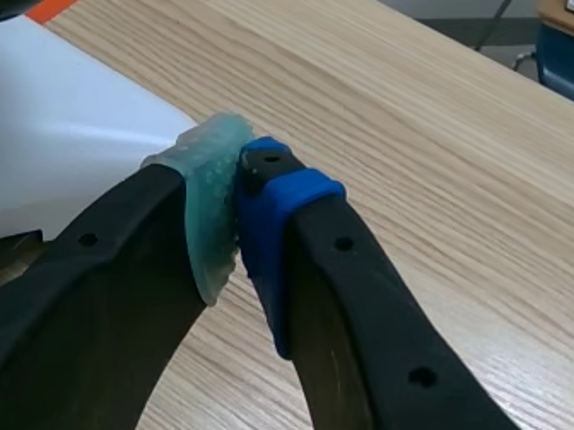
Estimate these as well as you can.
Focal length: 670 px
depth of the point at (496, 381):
0.267 m.
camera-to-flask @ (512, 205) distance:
No flask in view.
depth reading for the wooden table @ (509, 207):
0.316 m.
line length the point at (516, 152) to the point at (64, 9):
0.245 m.
